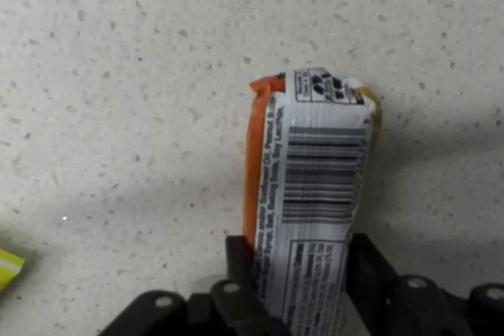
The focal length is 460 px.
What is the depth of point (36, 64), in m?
0.163
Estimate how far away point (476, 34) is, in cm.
16.7
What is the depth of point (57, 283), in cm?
19.5
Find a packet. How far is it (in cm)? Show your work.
Pixel: (317, 114)
Edge pixels: (243, 209), (352, 216)
Apparent size = sqrt((352 - 243)**2 + (216 - 209)**2) = 109 px
Actual size ~ 3.6 cm
Depth = focal length * actual size / apparent size = 460 * 3.6 / 109 = 15.2 cm
